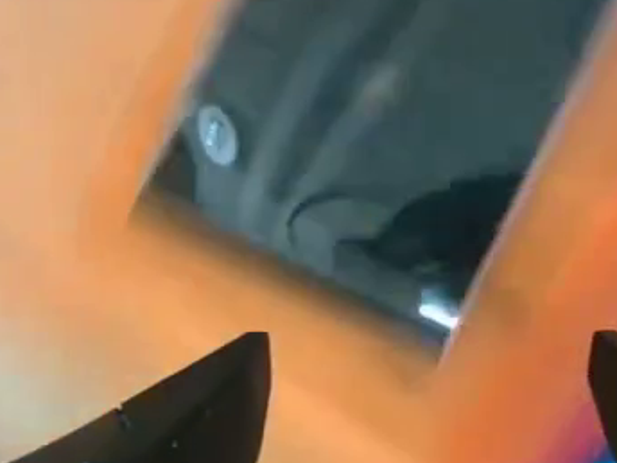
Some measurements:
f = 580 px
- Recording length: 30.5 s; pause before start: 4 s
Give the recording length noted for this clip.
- The recording length is 30.5 s.
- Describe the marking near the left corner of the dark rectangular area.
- It is a small, pale oval with a blurry mark inside it.
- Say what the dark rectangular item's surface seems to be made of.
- It looks like smooth, glossy plastic or glass, though the blur makes it hard to be certain.
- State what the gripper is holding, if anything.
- The gripper doesn't appear to be holding anything, as there is only a gap between its dark fingers.
- From the camera's point of view, is the surface at (11, 27) more than 30 centimeters away? True or false?
- false
- Estimate the distance from the camera to the spot located at (356, 124). (in cm) Reply in plain English.
- Looking through the camera, the spot located at (356, 124) is about 21.0 centimeters away.
